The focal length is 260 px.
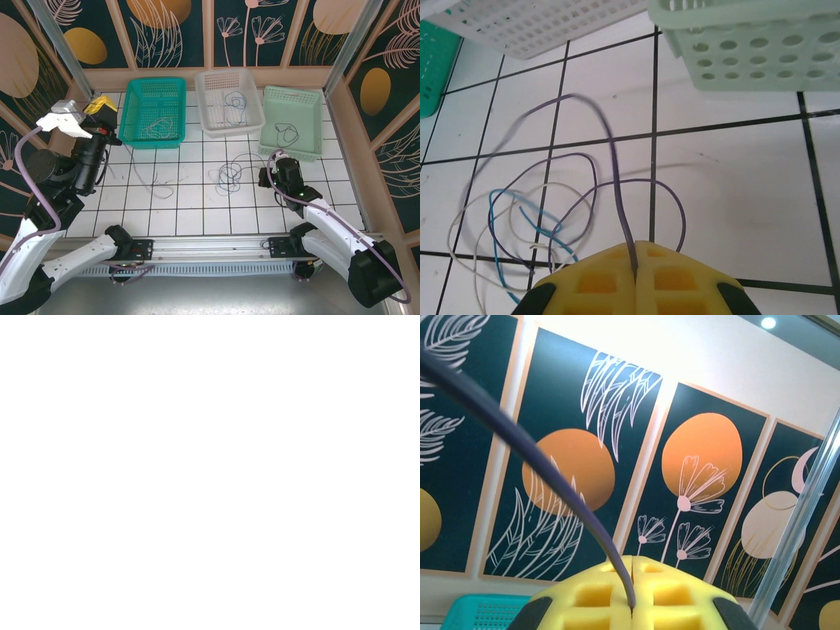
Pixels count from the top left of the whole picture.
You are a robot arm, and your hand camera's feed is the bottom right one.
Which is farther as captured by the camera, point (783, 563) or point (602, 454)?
point (783, 563)

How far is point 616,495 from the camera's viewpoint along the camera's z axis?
2.295 ft

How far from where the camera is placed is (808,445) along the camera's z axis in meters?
0.831

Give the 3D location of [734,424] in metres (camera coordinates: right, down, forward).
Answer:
(0.303, -0.142, 0.739)

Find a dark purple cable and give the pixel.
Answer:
(551, 472)

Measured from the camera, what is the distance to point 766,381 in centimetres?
73.1

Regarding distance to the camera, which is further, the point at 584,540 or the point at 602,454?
the point at 584,540

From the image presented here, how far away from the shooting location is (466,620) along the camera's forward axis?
0.578 metres

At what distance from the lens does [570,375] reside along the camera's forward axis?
23.38 inches

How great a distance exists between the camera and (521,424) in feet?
1.944

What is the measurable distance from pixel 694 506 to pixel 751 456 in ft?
0.753

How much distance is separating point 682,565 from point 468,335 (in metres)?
0.815

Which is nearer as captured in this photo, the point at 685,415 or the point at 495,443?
the point at 495,443

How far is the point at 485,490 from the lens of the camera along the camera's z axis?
60.8 centimetres

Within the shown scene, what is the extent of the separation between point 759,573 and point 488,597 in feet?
2.839

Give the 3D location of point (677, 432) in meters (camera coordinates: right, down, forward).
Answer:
(0.130, -0.111, 0.699)

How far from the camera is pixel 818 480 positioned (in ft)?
2.760

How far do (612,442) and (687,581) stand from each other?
600 millimetres
